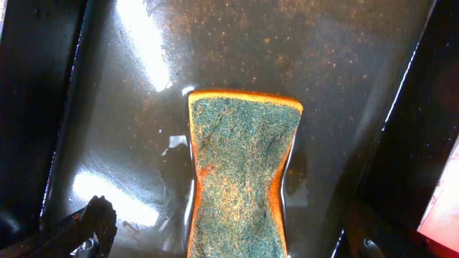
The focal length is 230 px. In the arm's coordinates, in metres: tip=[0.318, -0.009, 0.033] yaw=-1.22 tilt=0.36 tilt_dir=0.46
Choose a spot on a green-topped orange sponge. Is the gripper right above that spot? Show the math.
Green-topped orange sponge: pixel (244, 172)
Going straight down, the gripper lands at: (230, 193)
Gap right in the image ≈ 0.007 m
Gap up in the image ≈ 0.010 m
Image right, in the arm's axes = (cos(yaw), sin(yaw)) = (cos(-1.22), sin(-1.22)) = (0.344, -0.939)
Image up, in the arm's axes = (-sin(yaw), cos(yaw)) = (0.939, 0.344)
Move = gap right * image right + gap up * image up = 0.007 * (0.344, -0.939) + 0.010 * (0.939, 0.344) = (0.012, -0.003) m
Goal = tip + move = (0.318, -0.009) + (0.012, -0.003) = (0.330, -0.012) m
Length of the move = sqrt(0.012^2 + (-0.003)^2) = 0.012 m
Lined up (within 0.02 m)? 0.012 < 0.02, so yes
